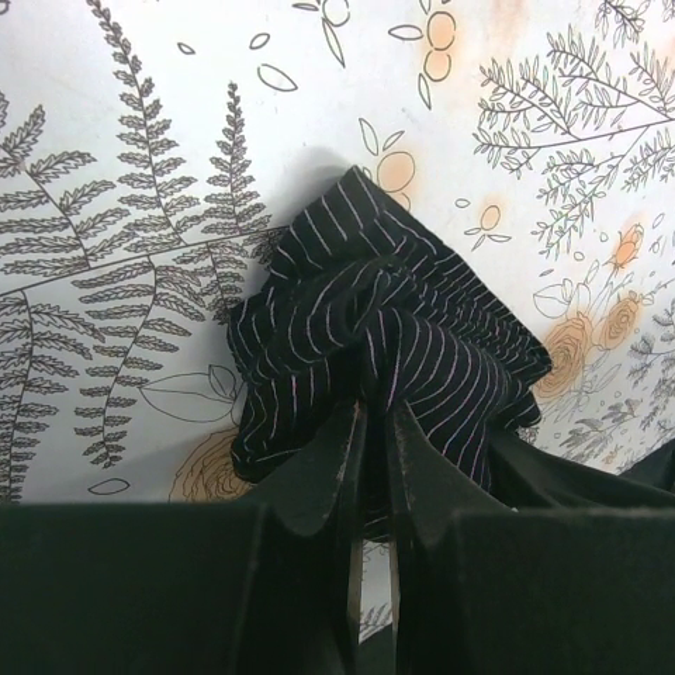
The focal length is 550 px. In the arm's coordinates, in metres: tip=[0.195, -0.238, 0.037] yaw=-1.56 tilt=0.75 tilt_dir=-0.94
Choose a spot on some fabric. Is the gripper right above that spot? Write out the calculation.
Fabric: at (370, 312)
Spot straight below the gripper: (330, 375)
Error right in the picture ≈ -0.001 m
Error up in the picture ≈ 0.029 m
Picture right, in the arm's axes = (cos(yaw), sin(yaw)) = (cos(-1.56), sin(-1.56)) = (0.011, -1.000)
Picture up, in the arm's axes = (-sin(yaw), cos(yaw)) = (1.000, 0.011)
Move = error right · picture right + error up · picture up = -0.001 · (0.011, -1.000) + 0.029 · (1.000, 0.011) = (0.029, 0.001) m
Target = tip + move = (0.195, -0.238) + (0.029, 0.001) = (0.224, -0.237) m
Length of the move = √(0.029² + 0.001²) = 0.029 m
Lined up (within 0.02 m)? 0.029 ≥ 0.02, so no
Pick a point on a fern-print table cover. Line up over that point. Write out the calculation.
Fern-print table cover: at (608, 153)
Spot straight below the gripper: (330, 375)
Error right in the picture ≈ 0.120 m
Error up in the picture ≈ 0.055 m
Picture right, in the arm's axes = (cos(yaw), sin(yaw)) = (cos(-1.56), sin(-1.56)) = (0.011, -1.000)
Picture up, in the arm's axes = (-sin(yaw), cos(yaw)) = (1.000, 0.011)
Move = error right · picture right + error up · picture up = 0.120 · (0.011, -1.000) + 0.055 · (1.000, 0.011) = (0.056, -0.119) m
Target = tip + move = (0.195, -0.238) + (0.056, -0.119) = (0.251, -0.357) m
Length of the move = √(0.056² + (-0.119)²) = 0.132 m
Lined up before moving (within 0.02 m)? 0.132 ≥ 0.02, so no
